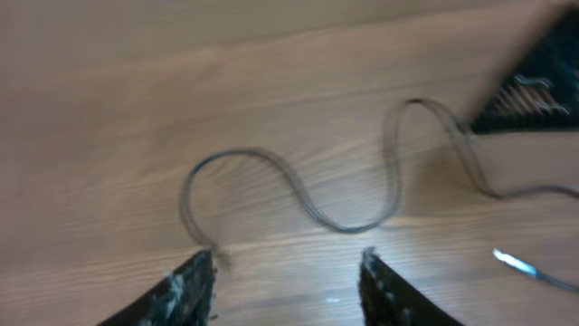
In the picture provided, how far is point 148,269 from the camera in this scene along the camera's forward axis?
0.36 meters

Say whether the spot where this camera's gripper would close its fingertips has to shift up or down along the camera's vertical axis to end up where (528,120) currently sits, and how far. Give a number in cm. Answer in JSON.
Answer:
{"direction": "up", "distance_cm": 6.4}

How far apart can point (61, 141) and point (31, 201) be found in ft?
0.34

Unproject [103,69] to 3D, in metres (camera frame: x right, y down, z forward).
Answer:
(-0.351, -0.176, 0.546)

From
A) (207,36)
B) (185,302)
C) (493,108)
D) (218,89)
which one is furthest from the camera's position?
(207,36)

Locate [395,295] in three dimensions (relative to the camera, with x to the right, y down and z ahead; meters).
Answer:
(0.024, 0.030, 0.067)

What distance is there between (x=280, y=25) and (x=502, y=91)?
0.42m

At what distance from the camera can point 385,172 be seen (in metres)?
0.40

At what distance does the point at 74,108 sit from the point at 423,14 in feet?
2.14

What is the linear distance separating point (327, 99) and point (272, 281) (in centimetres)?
28.2

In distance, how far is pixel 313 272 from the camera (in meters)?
0.35

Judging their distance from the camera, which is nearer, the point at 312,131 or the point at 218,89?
the point at 312,131

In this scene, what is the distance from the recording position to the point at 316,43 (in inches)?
21.02

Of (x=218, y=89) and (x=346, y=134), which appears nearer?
(x=346, y=134)

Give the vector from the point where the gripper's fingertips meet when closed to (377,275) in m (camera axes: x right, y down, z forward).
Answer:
(0.024, -0.004, -0.018)

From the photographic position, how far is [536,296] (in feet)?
1.04

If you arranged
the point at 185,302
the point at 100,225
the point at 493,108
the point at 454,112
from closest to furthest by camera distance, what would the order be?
1. the point at 185,302
2. the point at 493,108
3. the point at 100,225
4. the point at 454,112

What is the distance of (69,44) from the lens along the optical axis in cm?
51.9

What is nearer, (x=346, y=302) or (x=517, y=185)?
(x=346, y=302)

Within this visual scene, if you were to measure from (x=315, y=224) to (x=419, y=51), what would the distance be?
14.03 inches

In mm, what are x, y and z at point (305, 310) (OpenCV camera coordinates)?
(17, 164, 327)

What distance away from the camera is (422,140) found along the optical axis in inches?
16.51

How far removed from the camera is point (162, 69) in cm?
53.2

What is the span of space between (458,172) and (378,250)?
156 millimetres

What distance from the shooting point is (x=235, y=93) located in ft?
1.61

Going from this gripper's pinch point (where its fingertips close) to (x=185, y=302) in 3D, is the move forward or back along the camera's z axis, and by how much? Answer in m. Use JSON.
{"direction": "back", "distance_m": 0.024}

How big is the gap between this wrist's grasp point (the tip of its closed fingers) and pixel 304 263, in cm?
27.1
